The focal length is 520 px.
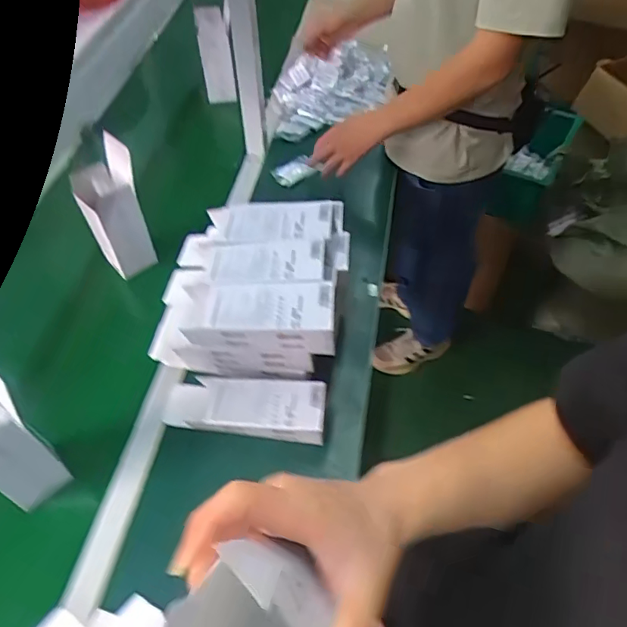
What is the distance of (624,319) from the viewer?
1498 millimetres

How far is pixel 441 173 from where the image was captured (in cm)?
103.2

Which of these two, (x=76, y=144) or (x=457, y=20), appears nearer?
(x=457, y=20)

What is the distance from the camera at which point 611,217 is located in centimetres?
141.1

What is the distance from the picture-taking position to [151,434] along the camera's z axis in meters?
0.800

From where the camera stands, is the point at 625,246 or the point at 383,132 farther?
the point at 625,246

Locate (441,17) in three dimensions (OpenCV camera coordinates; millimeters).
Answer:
(228, -525, 926)

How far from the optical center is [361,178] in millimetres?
1263

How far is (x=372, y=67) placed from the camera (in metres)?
1.179

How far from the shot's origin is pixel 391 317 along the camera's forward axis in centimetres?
177.2

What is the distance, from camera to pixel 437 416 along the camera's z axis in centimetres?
175.7

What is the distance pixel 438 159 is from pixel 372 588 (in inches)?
34.60

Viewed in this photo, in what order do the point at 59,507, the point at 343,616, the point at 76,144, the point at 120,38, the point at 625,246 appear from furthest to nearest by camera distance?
the point at 625,246
the point at 76,144
the point at 120,38
the point at 59,507
the point at 343,616

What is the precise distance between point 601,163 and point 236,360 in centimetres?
118.2

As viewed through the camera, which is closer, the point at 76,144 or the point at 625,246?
the point at 76,144

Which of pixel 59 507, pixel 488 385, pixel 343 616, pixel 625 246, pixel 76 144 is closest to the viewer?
pixel 343 616

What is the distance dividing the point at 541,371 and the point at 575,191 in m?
0.564

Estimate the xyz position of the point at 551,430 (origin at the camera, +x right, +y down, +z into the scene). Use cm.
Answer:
(18.1, 8.9, 39.7)

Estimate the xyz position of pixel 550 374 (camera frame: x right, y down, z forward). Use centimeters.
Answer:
(75.3, 19.3, 165.3)

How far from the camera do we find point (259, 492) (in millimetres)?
282

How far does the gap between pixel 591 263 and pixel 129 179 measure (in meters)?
1.230

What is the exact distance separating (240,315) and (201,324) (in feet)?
0.161

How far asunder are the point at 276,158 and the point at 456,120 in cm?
40.9
